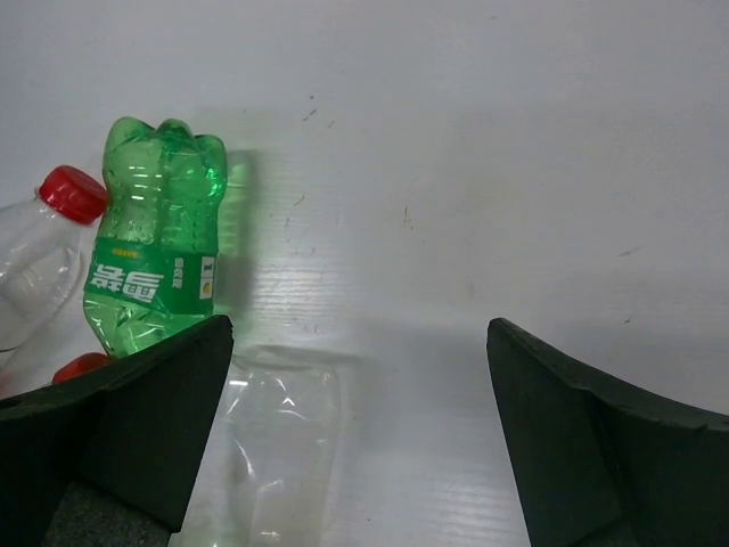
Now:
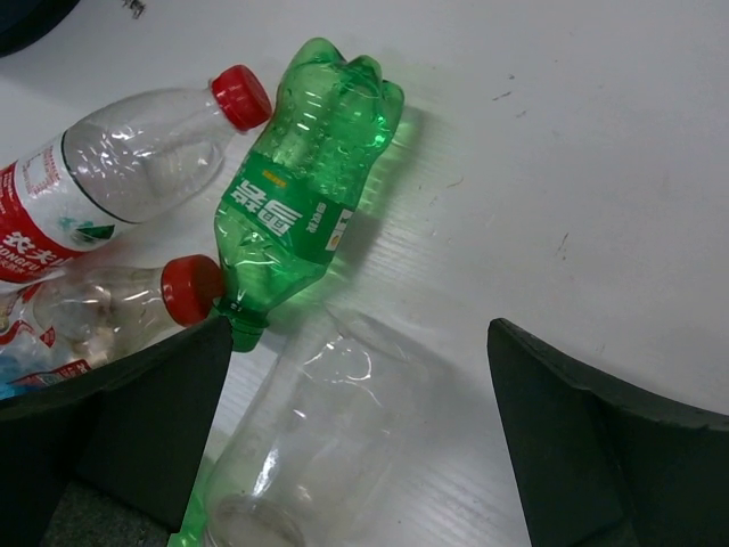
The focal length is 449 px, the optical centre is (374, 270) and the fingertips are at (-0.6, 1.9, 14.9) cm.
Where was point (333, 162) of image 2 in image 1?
[185, 222]
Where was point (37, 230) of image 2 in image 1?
out of view
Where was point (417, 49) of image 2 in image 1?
[225, 101]
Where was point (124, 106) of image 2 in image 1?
out of view
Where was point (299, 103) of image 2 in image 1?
[125, 179]
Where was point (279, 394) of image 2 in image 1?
[214, 452]
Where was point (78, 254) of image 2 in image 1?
out of view
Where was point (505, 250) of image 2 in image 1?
[362, 240]
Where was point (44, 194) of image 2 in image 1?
out of view
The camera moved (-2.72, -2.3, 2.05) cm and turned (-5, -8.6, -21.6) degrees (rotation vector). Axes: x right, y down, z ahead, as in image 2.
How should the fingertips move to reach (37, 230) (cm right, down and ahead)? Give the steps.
Match in image 1: out of view, so can't triangulate
Depth by eye ≈ 24.3 cm
Right of the camera ≈ -18.6 cm
Down from the camera ≈ -2.2 cm
Offset = (right, down, depth) - fingertips = (-18.6, -2.2, 24.3) - (-0.6, 1.9, 14.9) = (-18.0, -4.1, 9.4) cm
Between the fingers? no
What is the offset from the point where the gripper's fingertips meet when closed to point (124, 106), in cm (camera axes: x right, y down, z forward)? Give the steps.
Match in image 1: out of view, so can't triangulate
Depth by eye ≈ 23.5 cm
Right of the camera ≈ -13.3 cm
Down from the camera ≈ -8.7 cm
Offset = (right, down, depth) - fingertips = (-13.3, -8.7, 23.5) - (-0.6, 1.9, 14.9) = (-12.7, -10.6, 8.6) cm
Between the fingers? no
